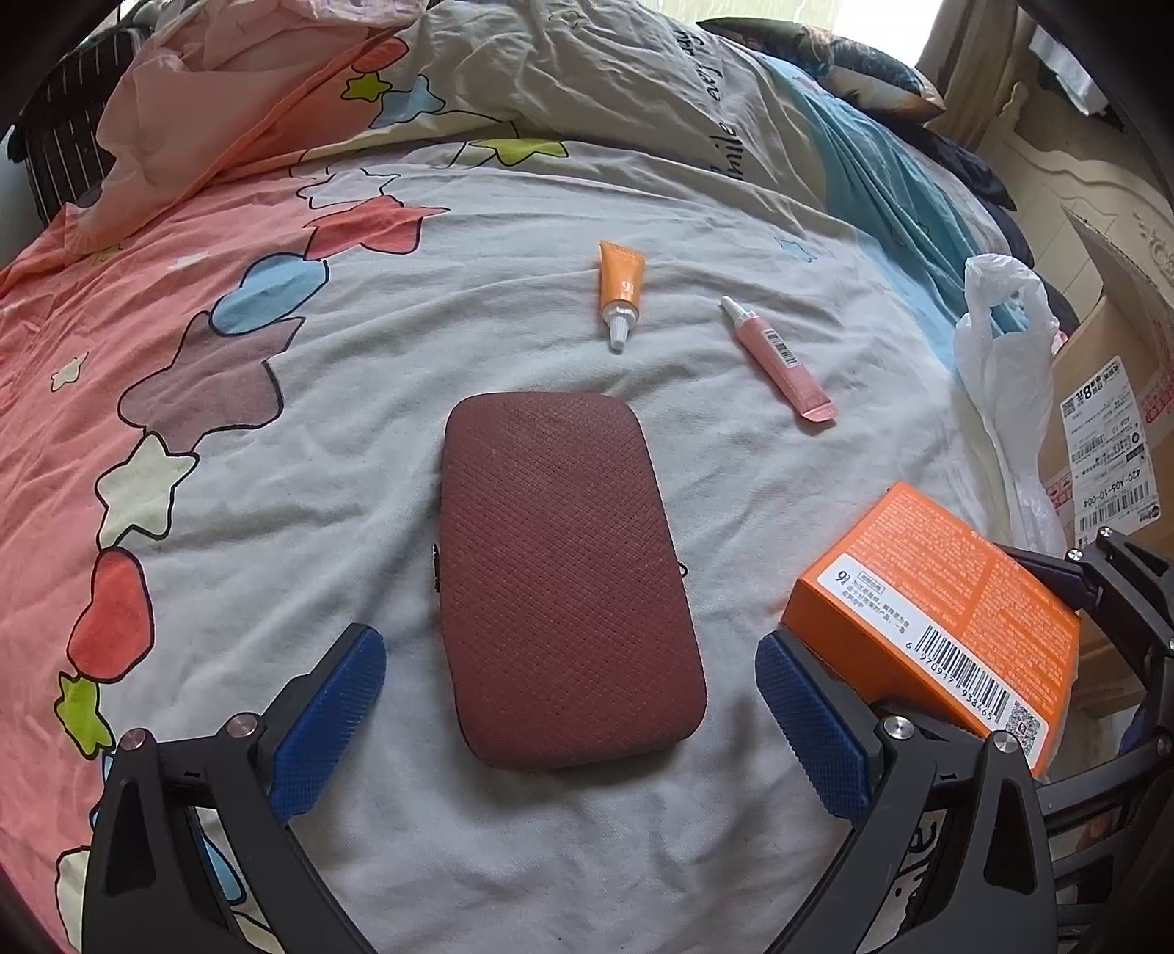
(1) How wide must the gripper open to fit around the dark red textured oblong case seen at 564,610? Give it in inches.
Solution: approximately 2.3 inches
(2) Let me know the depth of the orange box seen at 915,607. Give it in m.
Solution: approximately 0.099 metres
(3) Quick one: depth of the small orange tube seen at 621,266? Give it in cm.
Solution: approximately 18.2 centimetres
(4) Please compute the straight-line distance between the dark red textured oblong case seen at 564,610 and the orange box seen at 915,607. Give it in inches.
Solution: approximately 3.9 inches
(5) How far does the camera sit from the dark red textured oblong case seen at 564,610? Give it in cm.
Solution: approximately 10.5 centimetres
